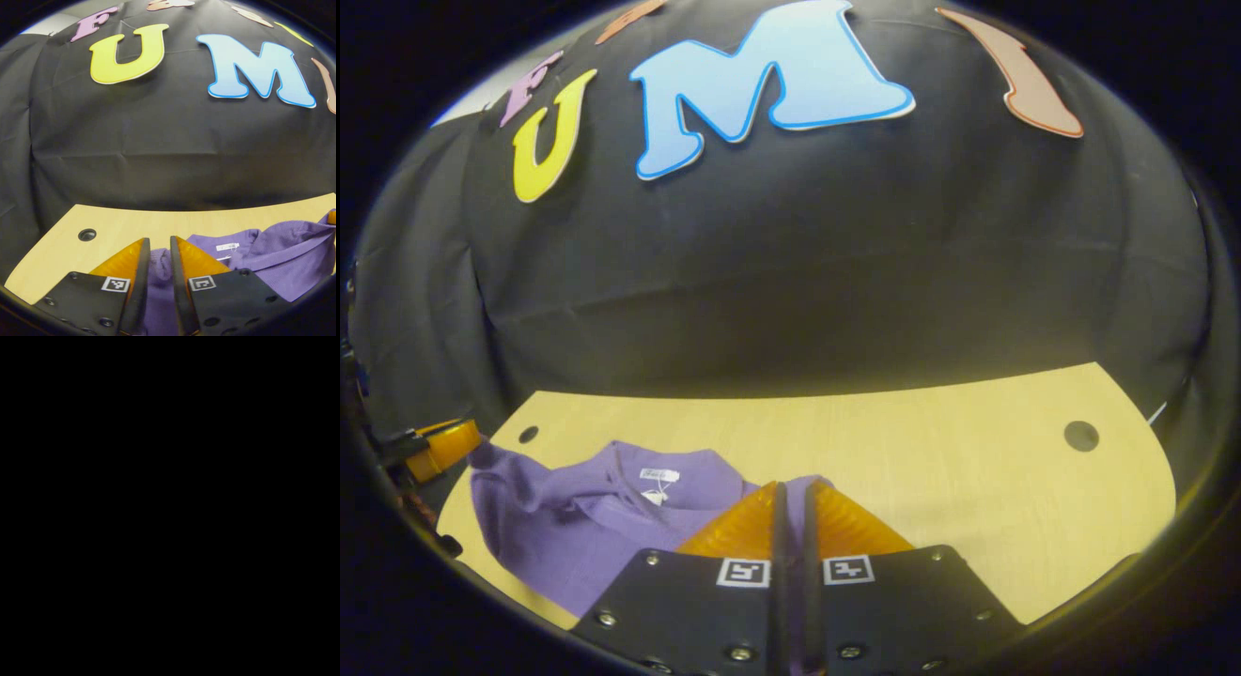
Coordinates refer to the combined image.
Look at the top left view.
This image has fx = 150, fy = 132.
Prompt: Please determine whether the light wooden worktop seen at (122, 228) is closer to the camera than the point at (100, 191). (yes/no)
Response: Yes.

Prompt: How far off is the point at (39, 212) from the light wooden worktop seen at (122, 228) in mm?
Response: 775mm.

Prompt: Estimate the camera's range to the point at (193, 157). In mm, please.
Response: 456mm.

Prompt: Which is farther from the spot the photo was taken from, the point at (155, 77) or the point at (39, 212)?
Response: The point at (39, 212).

